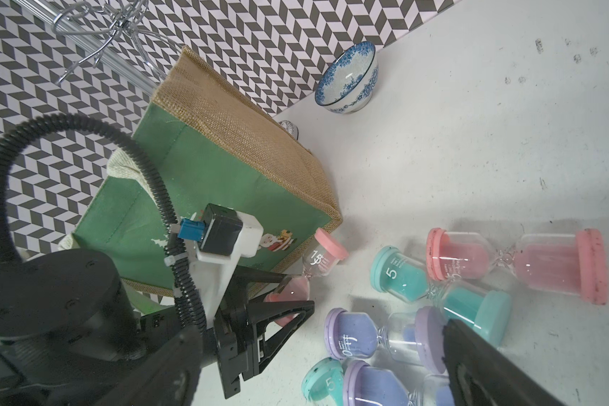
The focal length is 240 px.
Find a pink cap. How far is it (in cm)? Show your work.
Position in the image: (323, 238)
Edges: (316, 231), (345, 257)
Span in the image = sqrt((345 - 316)**2 + (257 - 231)**2) = 39 px
True span ~ 4.3 cm
Depth = focal length * true span / span in the image = 240 * 4.3 / 39 = 26.5 cm
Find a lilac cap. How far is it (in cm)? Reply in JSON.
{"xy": [429, 317], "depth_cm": 17.9}
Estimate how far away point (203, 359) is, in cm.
18.1
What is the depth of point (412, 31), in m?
0.410
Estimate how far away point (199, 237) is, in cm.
18.7
